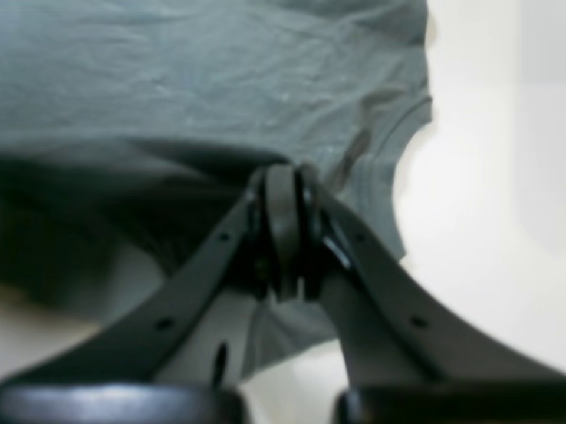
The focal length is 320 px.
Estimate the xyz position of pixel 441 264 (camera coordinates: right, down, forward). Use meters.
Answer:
(0.121, 0.040, 0.242)

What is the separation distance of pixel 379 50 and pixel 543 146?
170 mm

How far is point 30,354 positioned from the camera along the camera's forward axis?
9.34 inches

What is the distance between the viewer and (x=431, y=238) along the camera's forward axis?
249mm

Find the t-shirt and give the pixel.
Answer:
[152, 70]

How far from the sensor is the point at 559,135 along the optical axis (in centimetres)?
27.5

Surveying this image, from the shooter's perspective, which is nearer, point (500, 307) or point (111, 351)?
point (111, 351)

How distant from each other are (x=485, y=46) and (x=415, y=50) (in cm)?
7.3

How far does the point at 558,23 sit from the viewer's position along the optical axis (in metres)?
0.317

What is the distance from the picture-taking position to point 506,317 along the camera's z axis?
0.228m

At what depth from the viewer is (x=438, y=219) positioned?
25.4cm

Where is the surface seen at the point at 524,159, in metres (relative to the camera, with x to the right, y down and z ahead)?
(0.208, -0.045, 0.268)

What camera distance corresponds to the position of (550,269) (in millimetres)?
238

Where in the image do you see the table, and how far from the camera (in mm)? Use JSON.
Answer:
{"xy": [507, 206], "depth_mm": 255}

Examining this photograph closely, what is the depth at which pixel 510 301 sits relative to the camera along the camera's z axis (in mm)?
232

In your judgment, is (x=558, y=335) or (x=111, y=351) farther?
(x=558, y=335)

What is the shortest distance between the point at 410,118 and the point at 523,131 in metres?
0.102

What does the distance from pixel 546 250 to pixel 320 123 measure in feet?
0.667
